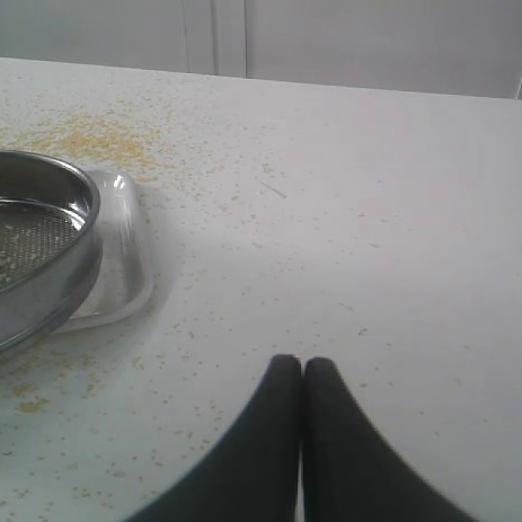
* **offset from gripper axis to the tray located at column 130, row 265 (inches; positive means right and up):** [-4.7, -3.1]
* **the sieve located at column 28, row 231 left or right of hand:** left
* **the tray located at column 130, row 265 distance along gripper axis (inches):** 10.6
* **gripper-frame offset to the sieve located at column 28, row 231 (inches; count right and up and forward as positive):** [-7.7, -2.4, 11.4]
